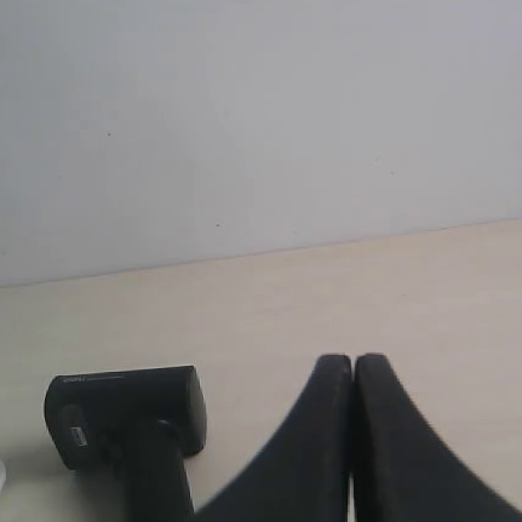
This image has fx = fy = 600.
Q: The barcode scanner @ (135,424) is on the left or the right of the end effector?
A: Hmm, left.
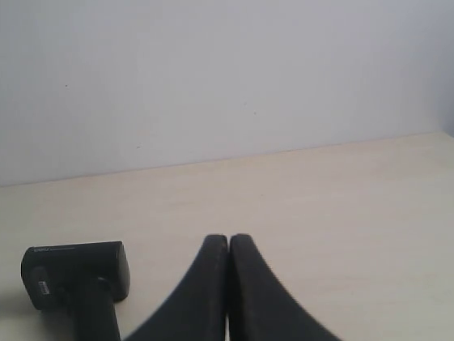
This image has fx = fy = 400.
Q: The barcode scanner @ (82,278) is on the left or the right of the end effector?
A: Hmm, left.
